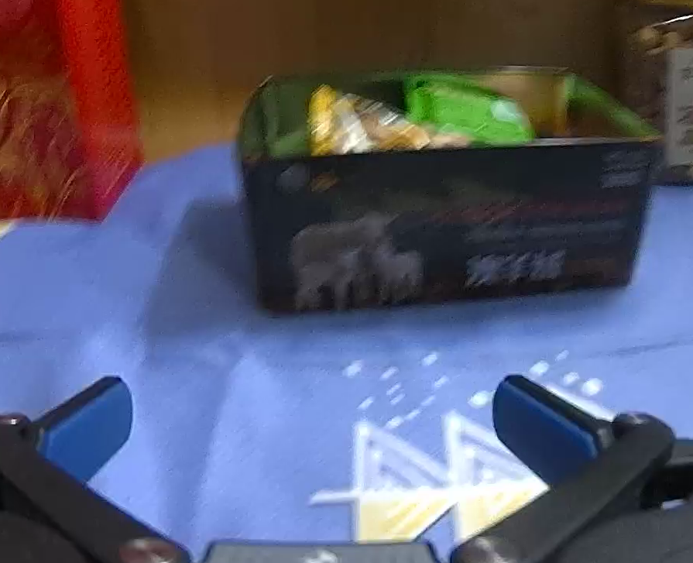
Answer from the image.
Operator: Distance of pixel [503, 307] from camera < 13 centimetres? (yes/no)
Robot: no
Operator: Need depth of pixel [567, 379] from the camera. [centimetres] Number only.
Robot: 23.4
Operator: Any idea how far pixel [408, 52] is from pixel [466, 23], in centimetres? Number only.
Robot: 5.1
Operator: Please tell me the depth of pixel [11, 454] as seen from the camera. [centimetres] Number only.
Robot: 7.6
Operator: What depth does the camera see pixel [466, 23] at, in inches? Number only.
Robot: 16.0
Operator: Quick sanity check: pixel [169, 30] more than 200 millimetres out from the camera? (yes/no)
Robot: yes
